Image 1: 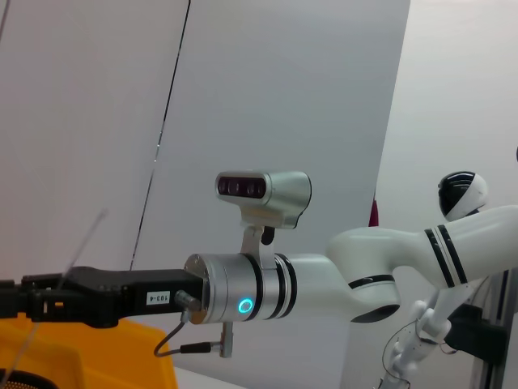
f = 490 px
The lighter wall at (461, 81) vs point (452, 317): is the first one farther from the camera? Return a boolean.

true

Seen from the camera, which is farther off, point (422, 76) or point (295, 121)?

point (422, 76)

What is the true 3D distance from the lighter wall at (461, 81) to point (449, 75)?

0.06 metres

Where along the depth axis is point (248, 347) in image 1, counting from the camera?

0.84 metres

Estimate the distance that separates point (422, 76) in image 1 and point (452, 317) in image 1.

1.15 metres

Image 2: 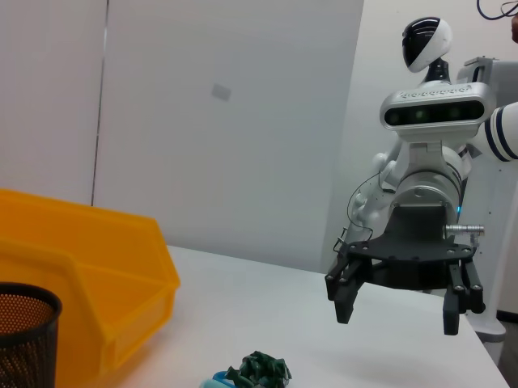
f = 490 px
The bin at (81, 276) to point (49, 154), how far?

0.37 metres

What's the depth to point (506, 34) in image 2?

2.24 metres

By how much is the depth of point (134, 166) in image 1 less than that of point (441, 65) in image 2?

1.10 metres

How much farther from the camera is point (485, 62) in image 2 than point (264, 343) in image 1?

1.01 metres

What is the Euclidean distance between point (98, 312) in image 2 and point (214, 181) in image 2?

0.46 metres

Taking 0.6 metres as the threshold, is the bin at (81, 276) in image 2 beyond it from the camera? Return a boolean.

false

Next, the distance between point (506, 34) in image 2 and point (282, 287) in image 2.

2.08 metres

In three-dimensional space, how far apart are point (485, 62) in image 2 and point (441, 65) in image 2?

0.17 metres

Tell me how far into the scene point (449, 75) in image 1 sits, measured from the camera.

2.38 metres

